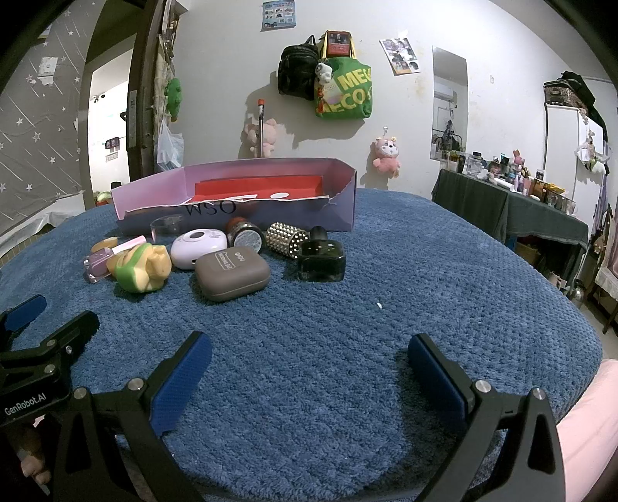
### Depth check: is the spot at pixel [342, 157] in front of the spot at pixel [479, 354] from the camera's point of view? True or false?
False.

### How far back from the lens is the spot at pixel [185, 213]?
23.3 centimeters.

### I wonder if the spot at pixel [413, 356] is further away from the camera than the spot at pixel [137, 297]. True or false?
False.

### So is the spot at pixel [508, 297] further from the camera than 30 centimeters, would you say? True or false?
False.

### How far does the camera sit from the spot at pixel [313, 133]?
125.9 centimeters.

### Tell me how far it is between the spot at pixel [413, 356] and the spot at pixel [508, 297].
12.6 centimeters.

